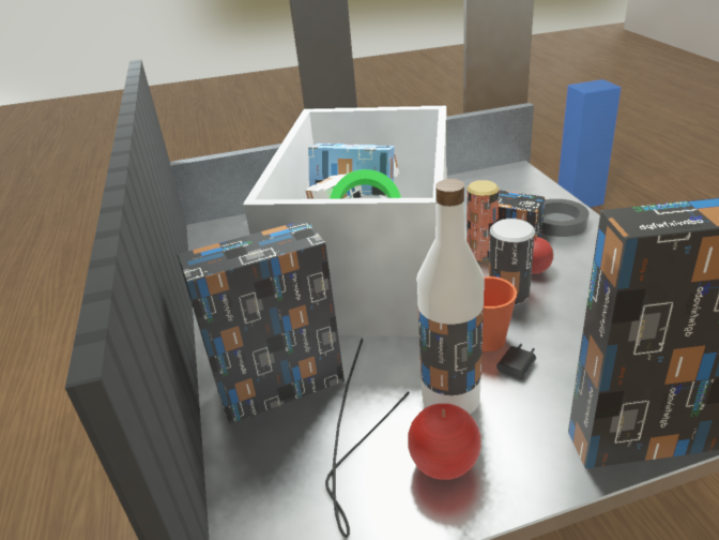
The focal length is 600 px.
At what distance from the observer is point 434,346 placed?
2.255 feet

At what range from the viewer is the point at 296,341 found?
0.751 metres

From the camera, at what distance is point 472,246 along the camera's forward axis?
3.359 ft

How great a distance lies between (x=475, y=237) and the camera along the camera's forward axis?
3.311ft

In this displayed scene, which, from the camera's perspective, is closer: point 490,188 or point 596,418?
point 596,418

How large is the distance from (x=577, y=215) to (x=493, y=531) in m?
0.695

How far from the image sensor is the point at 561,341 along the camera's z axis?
0.843 meters

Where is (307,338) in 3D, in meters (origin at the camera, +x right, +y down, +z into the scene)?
(-0.065, 0.085, 0.755)

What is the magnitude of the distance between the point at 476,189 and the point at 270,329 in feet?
1.438

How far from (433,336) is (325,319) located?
147mm

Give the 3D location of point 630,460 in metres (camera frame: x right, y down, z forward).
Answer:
(0.306, 0.214, 0.658)

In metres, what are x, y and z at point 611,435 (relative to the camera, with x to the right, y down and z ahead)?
(0.272, 0.179, 0.632)

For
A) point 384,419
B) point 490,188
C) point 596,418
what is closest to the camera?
point 596,418

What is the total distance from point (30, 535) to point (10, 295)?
1.166 metres

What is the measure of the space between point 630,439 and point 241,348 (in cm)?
45.4

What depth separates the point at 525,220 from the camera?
1028 mm

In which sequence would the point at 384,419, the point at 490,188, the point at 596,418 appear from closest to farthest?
the point at 596,418
the point at 384,419
the point at 490,188

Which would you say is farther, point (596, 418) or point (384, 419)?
point (384, 419)

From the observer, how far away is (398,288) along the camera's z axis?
33.07 inches

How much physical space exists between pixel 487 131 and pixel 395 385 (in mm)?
730

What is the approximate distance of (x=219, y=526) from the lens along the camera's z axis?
650mm

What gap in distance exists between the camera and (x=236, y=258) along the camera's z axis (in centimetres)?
68.5

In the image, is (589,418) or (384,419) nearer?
(589,418)
